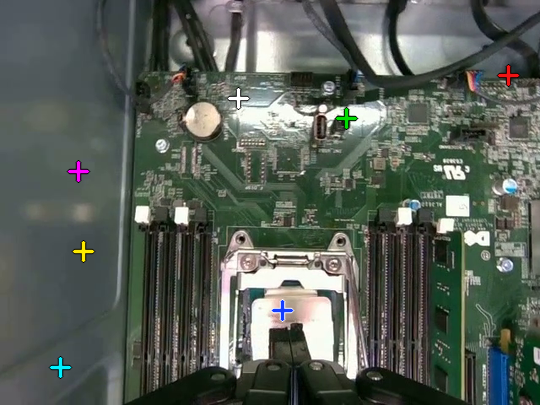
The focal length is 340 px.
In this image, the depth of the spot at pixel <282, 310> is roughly eighteen centimetres.
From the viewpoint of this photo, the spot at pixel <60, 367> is thirteen centimetres away.
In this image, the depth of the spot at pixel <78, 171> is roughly fourteen centimetres.
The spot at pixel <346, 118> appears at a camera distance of eighteen centimetres.
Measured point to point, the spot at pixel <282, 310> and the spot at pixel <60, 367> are ten centimetres apart.
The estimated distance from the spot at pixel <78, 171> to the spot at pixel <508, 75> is twenty-five centimetres.
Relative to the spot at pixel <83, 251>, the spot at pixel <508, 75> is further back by six centimetres.
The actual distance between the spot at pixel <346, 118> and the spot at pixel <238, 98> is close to six centimetres.
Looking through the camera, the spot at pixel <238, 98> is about nineteen centimetres away.
